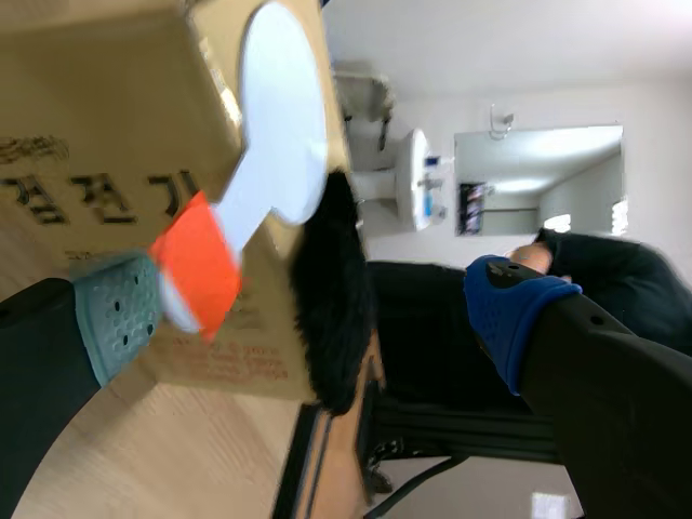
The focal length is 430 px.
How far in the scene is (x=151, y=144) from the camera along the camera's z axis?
115mm

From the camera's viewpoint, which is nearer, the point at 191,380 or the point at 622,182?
the point at 191,380

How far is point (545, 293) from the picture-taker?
9.1 centimetres

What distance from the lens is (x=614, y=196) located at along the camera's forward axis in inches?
96.28

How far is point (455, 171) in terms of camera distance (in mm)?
2766

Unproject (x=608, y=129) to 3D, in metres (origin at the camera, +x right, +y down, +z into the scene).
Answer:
(1.459, -0.731, 2.389)

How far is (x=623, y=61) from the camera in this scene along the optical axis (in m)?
2.032

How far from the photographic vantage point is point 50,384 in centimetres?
7.9

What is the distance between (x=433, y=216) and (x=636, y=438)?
2.663 m

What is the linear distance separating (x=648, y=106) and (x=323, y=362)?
2.808 m

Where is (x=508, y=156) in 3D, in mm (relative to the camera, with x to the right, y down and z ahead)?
(983, -636, 2658)

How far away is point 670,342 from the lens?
0.848 meters

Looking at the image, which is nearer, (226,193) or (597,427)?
(597,427)

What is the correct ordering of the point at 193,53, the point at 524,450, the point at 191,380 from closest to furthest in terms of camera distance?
1. the point at 193,53
2. the point at 191,380
3. the point at 524,450

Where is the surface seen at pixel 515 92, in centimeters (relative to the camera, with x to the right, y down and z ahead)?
(95.1, -96.5, 246.0)

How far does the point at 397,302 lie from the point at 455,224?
71.90 inches

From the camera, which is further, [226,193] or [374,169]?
[374,169]

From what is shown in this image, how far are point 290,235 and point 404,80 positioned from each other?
8.015 feet

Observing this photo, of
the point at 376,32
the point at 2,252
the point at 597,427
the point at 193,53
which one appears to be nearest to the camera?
the point at 597,427

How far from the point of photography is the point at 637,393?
6.7 centimetres

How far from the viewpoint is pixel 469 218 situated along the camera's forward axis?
110.65 inches

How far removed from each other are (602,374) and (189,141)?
10.8 centimetres

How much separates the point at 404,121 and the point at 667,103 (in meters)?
1.441
